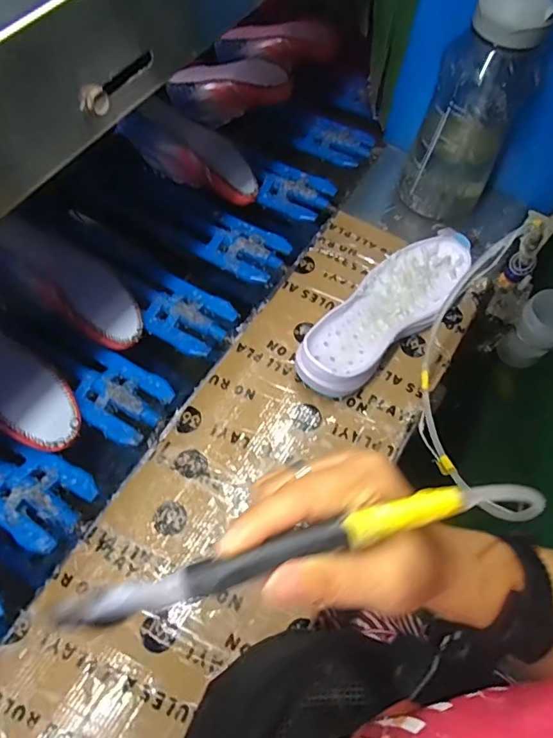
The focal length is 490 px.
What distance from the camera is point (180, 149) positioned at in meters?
0.73

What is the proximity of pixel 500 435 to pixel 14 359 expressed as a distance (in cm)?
107.2

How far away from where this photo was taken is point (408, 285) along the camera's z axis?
633 mm

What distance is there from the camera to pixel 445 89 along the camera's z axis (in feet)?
1.91

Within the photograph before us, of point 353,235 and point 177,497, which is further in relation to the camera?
point 353,235

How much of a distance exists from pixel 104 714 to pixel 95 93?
0.49 metres

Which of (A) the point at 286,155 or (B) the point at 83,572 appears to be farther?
(A) the point at 286,155

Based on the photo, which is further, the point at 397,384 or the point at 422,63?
the point at 422,63

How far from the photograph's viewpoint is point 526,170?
0.73m

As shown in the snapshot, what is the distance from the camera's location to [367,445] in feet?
1.81

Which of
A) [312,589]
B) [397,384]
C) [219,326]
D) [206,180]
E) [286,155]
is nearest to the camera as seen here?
[312,589]

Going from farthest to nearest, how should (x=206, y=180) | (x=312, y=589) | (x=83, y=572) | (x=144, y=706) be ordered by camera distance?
1. (x=206, y=180)
2. (x=83, y=572)
3. (x=144, y=706)
4. (x=312, y=589)

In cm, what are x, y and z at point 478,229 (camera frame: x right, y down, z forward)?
(29.9, -20.6, 72.3)

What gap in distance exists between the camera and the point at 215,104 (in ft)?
2.59

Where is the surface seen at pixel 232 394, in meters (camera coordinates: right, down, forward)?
(-0.051, 0.030, 0.569)

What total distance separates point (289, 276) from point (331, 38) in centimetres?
47.0

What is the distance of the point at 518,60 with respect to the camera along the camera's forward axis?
1.972 ft

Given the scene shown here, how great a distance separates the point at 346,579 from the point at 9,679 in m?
0.40

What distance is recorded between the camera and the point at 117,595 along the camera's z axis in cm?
19.2

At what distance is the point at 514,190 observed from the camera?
2.485 ft

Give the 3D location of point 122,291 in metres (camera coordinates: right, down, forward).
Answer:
(-0.202, -0.102, 0.639)

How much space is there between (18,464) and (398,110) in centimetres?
72.6

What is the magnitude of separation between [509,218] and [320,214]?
293 millimetres
